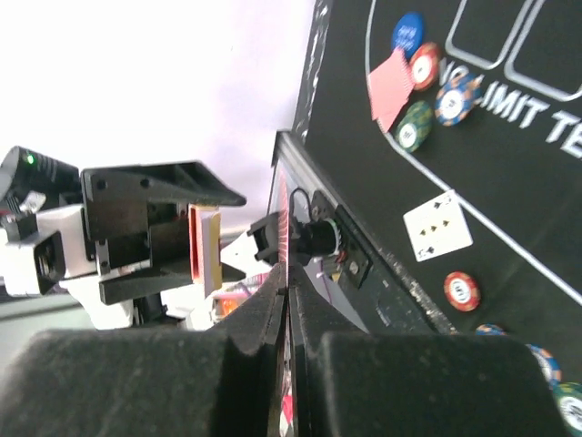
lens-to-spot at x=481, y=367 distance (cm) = 3.1
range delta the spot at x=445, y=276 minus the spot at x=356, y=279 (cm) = -17.7
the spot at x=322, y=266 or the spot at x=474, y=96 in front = spot at x=474, y=96
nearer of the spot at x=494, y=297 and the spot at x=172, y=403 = spot at x=172, y=403
